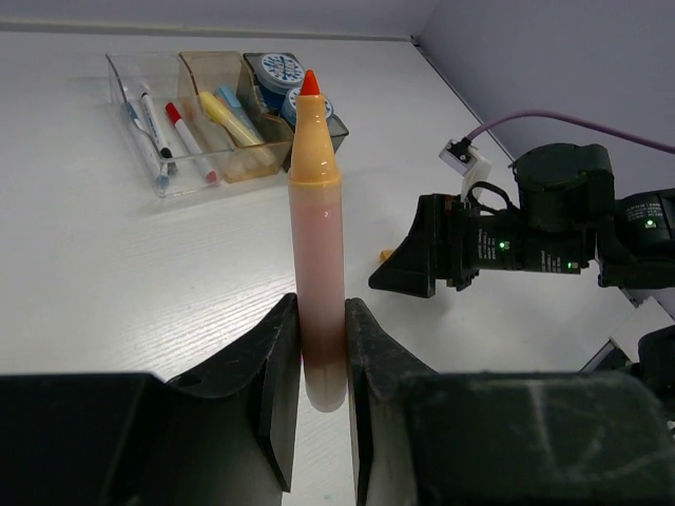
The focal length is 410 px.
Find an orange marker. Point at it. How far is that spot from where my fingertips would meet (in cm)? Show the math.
Where the fingertips would meet: at (324, 304), depth ≈ 14.9 cm
Orange marker: at (316, 253), depth ≈ 11.2 cm
Forward = object depth - fingertip depth = 11.2 - 14.9 = -3.7 cm
Right of the fingertips ≈ -0.1 cm
Down from the fingertips ≈ -1.8 cm
Distance = √(forward² + right² + down²) = √((-3.7)² + (-0.1)² + (-1.8)²) = 4.1 cm
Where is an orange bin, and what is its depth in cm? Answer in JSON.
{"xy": [258, 167], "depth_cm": 49.7}
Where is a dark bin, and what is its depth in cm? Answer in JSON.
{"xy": [336, 125], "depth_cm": 53.7}
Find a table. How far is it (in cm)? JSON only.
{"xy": [127, 285], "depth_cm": 38.3}
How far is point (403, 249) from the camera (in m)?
0.422
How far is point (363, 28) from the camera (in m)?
0.846
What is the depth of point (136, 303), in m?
0.378
